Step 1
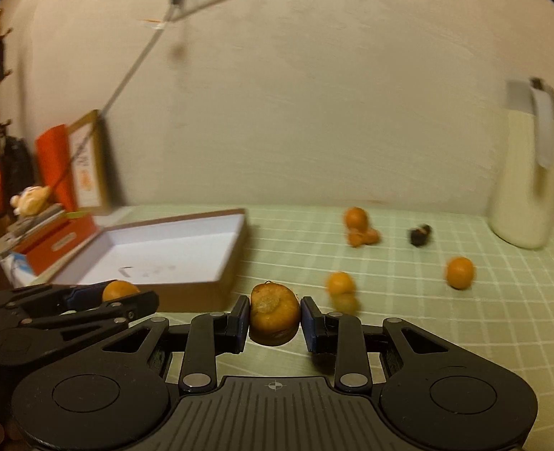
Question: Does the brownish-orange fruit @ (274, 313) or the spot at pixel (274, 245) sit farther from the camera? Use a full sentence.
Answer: Seen from the camera, of the brownish-orange fruit @ (274, 313) and the spot at pixel (274, 245) the further one is the spot at pixel (274, 245).

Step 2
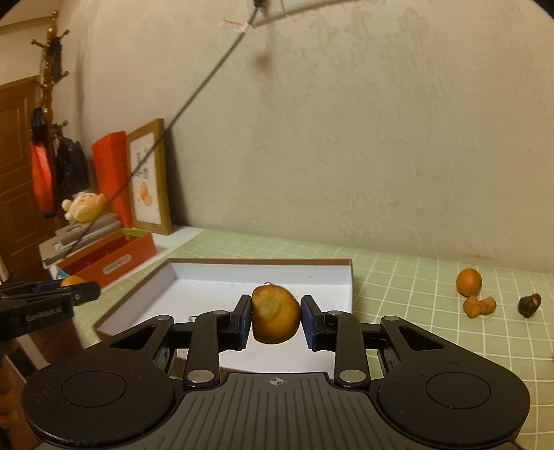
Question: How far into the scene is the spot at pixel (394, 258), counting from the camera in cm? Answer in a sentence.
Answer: The distance between the camera and the spot at pixel (394, 258) comes out to 42.6 cm.

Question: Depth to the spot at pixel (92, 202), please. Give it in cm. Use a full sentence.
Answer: The distance between the lens and the spot at pixel (92, 202) is 81.3 cm.

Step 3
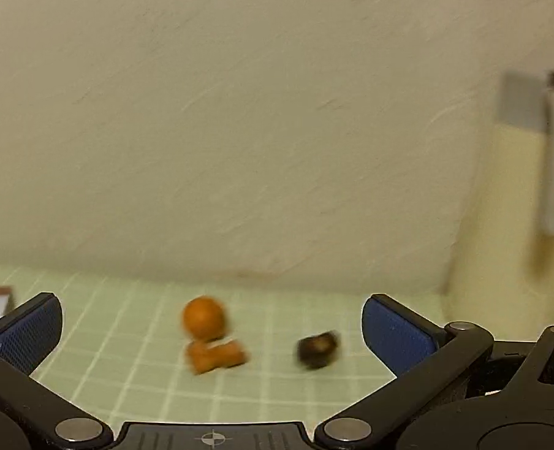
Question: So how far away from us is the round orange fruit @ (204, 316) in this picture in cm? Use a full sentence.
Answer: The distance from the camera to the round orange fruit @ (204, 316) is 40.8 cm.

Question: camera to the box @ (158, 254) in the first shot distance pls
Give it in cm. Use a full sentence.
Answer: The camera is separated from the box @ (158, 254) in the first shot by 44.7 cm.

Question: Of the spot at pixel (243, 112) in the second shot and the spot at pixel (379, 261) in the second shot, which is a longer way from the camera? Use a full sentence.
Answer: Between the spot at pixel (243, 112) in the second shot and the spot at pixel (379, 261) in the second shot, the one lying at greater depth is the spot at pixel (243, 112) in the second shot.

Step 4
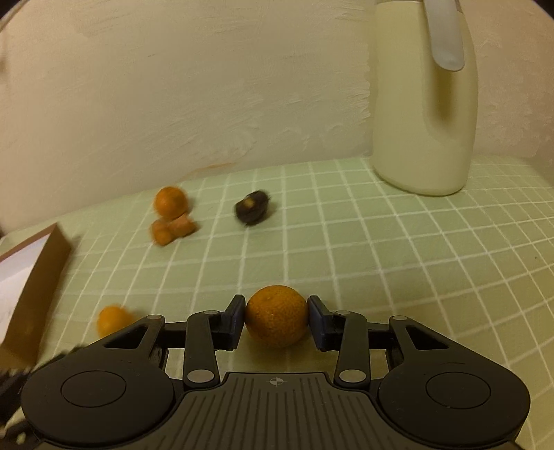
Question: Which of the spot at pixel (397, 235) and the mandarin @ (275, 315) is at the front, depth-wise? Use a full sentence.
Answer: Between the spot at pixel (397, 235) and the mandarin @ (275, 315), the one more in the foreground is the mandarin @ (275, 315).

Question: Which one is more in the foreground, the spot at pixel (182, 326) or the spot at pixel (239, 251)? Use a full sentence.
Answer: The nearer to the camera, of the spot at pixel (182, 326) and the spot at pixel (239, 251), is the spot at pixel (182, 326).

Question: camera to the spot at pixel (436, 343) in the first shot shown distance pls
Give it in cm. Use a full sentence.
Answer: The z-distance from the camera to the spot at pixel (436, 343) in the first shot shown is 6.8 cm.

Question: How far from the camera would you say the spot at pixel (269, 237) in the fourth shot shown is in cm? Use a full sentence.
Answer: The distance between the camera and the spot at pixel (269, 237) in the fourth shot shown comes out to 24.6 cm.

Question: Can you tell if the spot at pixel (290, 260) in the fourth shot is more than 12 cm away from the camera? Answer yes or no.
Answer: Yes

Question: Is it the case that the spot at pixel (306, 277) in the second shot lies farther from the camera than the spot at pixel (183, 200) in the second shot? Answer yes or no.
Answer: No

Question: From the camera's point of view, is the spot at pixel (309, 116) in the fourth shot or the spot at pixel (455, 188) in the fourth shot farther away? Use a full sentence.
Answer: Ranking the spot at pixel (455, 188) in the fourth shot and the spot at pixel (309, 116) in the fourth shot by depth, the farther comes out as the spot at pixel (309, 116) in the fourth shot.

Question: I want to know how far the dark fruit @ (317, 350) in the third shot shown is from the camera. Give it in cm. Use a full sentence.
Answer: The range from the camera to the dark fruit @ (317, 350) in the third shot shown is 38.2 cm.

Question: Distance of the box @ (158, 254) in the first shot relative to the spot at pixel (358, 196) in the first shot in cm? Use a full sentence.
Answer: From the spot at pixel (358, 196) in the first shot to the box @ (158, 254) in the first shot it is 40.4 cm.

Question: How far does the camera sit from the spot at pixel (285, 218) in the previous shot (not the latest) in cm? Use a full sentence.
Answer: The depth of the spot at pixel (285, 218) in the previous shot (not the latest) is 50.8 cm.

